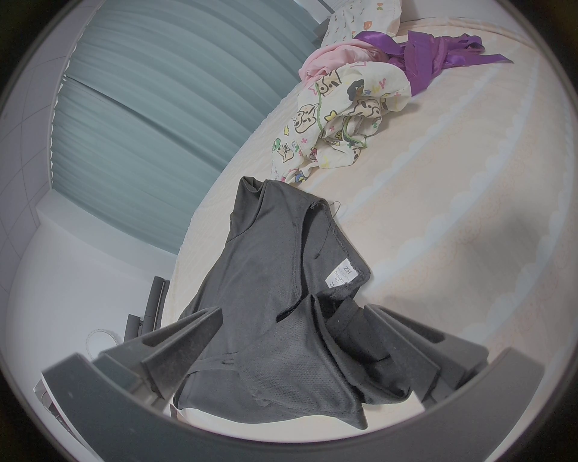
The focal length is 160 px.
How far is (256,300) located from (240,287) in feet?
0.181

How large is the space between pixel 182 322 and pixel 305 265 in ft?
0.440

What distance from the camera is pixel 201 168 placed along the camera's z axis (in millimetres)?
1448

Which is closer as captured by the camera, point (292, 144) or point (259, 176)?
point (292, 144)

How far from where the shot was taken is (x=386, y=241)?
122 mm

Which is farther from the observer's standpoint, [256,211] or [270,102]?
[270,102]

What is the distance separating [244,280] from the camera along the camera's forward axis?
24.7cm

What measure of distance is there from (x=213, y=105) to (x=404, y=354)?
1.691 meters

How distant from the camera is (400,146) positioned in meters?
0.143

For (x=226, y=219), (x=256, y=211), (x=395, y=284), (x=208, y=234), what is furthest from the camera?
(x=208, y=234)

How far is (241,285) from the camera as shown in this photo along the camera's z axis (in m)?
0.248

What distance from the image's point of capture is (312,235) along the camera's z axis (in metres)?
0.182

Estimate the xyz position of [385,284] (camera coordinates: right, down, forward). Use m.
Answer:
(0.077, 0.042, 0.109)

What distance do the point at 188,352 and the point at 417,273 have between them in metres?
0.151

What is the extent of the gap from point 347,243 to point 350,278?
3.4cm

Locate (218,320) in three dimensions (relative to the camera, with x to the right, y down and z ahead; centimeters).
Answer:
(-4.4, 5.6, 8.5)

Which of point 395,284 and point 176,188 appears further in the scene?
point 176,188

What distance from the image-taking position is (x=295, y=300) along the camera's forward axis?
15.7 cm

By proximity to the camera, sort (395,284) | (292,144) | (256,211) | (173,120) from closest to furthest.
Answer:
(395,284)
(292,144)
(256,211)
(173,120)

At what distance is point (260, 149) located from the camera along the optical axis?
0.574 metres

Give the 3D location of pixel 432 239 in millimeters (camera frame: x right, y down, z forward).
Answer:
(110, 7, 94)

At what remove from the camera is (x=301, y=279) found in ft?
0.544

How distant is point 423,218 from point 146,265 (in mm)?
2847
